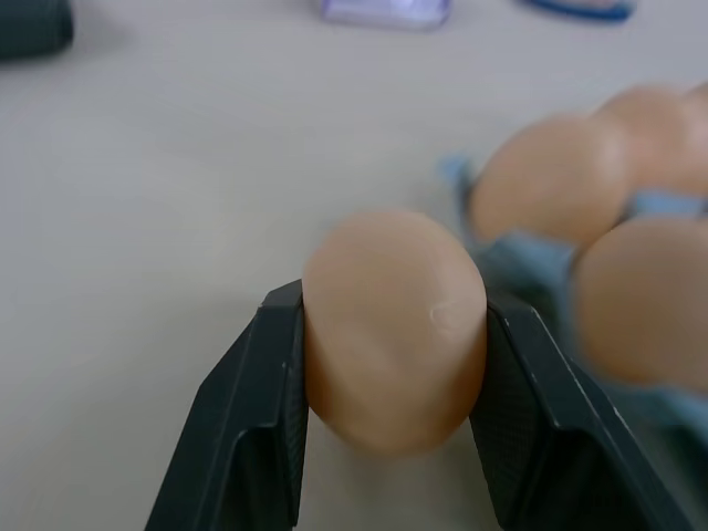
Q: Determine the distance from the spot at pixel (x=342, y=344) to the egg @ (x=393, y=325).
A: Roughly 9 mm
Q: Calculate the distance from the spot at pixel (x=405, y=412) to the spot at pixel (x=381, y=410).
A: Roughly 4 mm
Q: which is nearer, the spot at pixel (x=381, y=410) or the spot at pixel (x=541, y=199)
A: The spot at pixel (x=381, y=410)
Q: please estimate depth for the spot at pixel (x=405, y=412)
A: Roughly 71 mm
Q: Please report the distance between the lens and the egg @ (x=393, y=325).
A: Roughly 73 mm
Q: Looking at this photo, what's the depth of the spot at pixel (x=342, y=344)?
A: Roughly 74 mm
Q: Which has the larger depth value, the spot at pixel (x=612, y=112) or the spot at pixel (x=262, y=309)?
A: The spot at pixel (x=612, y=112)
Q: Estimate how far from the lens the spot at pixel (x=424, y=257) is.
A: Roughly 80 mm
